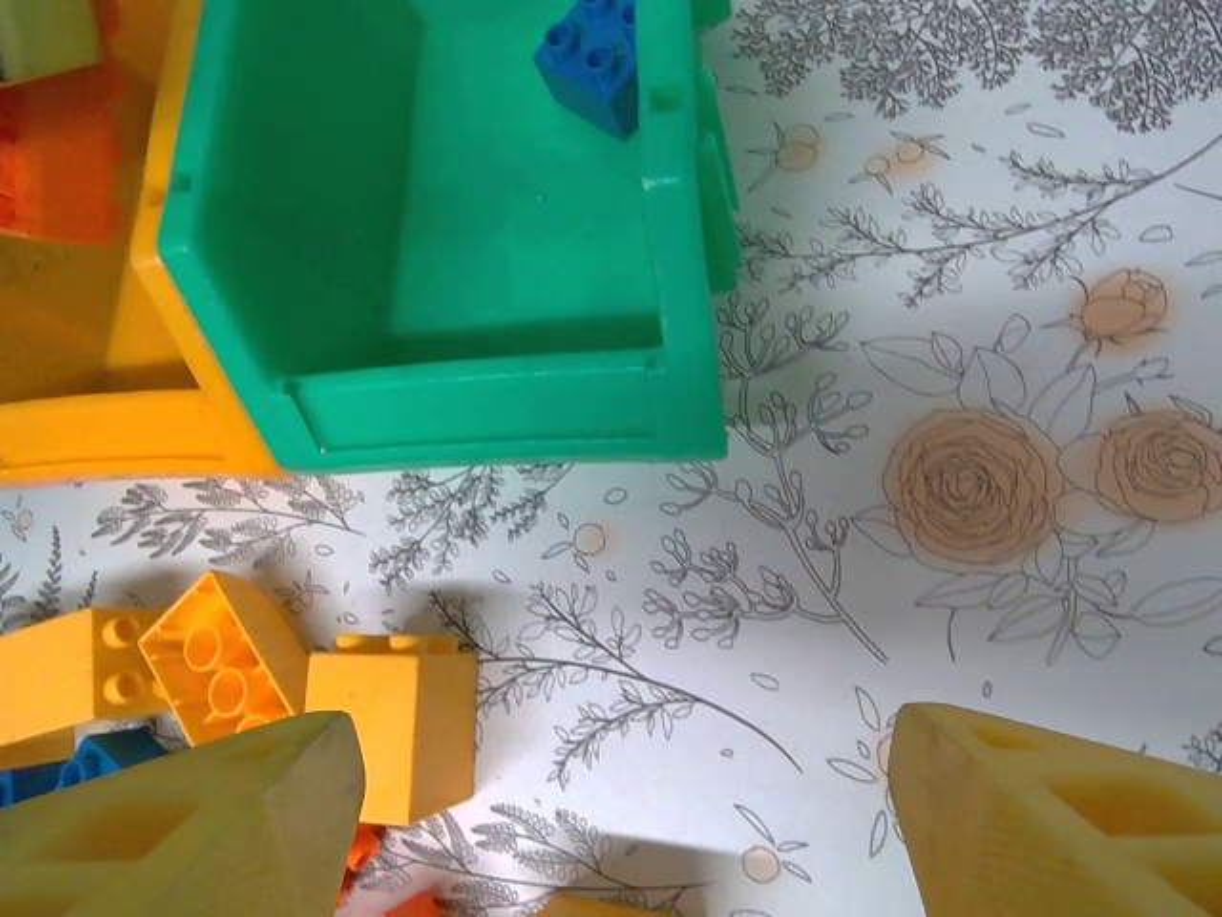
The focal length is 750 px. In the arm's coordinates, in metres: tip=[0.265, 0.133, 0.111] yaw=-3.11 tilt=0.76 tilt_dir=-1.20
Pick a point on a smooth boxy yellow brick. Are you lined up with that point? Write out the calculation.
Smooth boxy yellow brick: at (73, 669)
Spot straight below the gripper: (745, 702)
Gap right in the image ≈ -0.184 m
Gap up in the image ≈ 0.010 m
Image right, in the arm's axes = (cos(yaw), sin(yaw)) = (cos(-3.11), sin(-3.11)) = (-1.000, -0.032)
Image up, in the arm's axes = (-sin(yaw), cos(yaw)) = (0.032, -1.000)
Move = gap right × image right + gap up × image up = -0.184 × (-1.000, -0.032) + 0.010 × (0.032, -1.000) = (0.184, -0.004) m
Target = tip + move = (0.265, 0.133) + (0.184, -0.004) = (0.449, 0.129) m
Length of the move = √(0.184² + (-0.004)²) = 0.184 m
Lined up (within 0.02 m)? 0.184 ≥ 0.02, so no
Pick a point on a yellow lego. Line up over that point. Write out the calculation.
Yellow lego: at (405, 688)
Spot straight below the gripper: (745, 702)
Gap right in the image ≈ -0.076 m
Gap up in the image ≈ 0.004 m
Image right, in the arm's axes = (cos(yaw), sin(yaw)) = (cos(-3.11), sin(-3.11)) = (-1.000, -0.032)
Image up, in the arm's axes = (-sin(yaw), cos(yaw)) = (0.032, -1.000)
Move = gap right × image right + gap up × image up = -0.076 × (-1.000, -0.032) + 0.004 × (0.032, -1.000) = (0.076, -0.002) m
Target = tip + move = (0.265, 0.133) + (0.076, -0.002) = (0.341, 0.131) m
Length of the move = √(0.076² + (-0.002)²) = 0.076 m
Lined up before the move (within 0.02 m)? 0.076 ≥ 0.02, so no
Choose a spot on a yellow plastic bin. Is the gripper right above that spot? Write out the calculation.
Yellow plastic bin: at (104, 358)
Spot straight below the gripper: (745, 702)
Gap right in the image ≈ -0.223 m
Gap up in the image ≈ 0.120 m
Image right, in the arm's axes = (cos(yaw), sin(yaw)) = (cos(-3.11), sin(-3.11)) = (-1.000, -0.032)
Image up, in the arm's axes = (-sin(yaw), cos(yaw)) = (0.032, -1.000)
Move = gap right × image right + gap up × image up = -0.223 × (-1.000, -0.032) + 0.120 × (0.032, -1.000) = (0.227, -0.113) m
Target = tip + move = (0.265, 0.133) + (0.227, -0.113) = (0.492, 0.020) m
Length of the move = √(0.227² + (-0.113)²) = 0.254 m
Lined up (within 0.02 m)? 0.254 ≥ 0.02, so no
